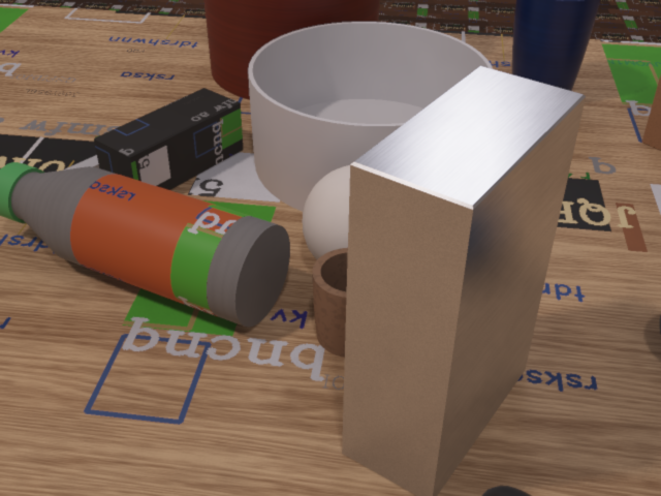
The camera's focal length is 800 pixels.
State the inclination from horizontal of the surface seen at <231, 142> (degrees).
Approximately 90 degrees.
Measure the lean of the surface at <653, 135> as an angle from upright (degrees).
Approximately 0 degrees.
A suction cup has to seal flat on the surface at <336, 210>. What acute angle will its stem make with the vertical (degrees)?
Approximately 49 degrees.
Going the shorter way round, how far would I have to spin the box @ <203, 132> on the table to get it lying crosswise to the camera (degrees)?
Approximately 51 degrees.
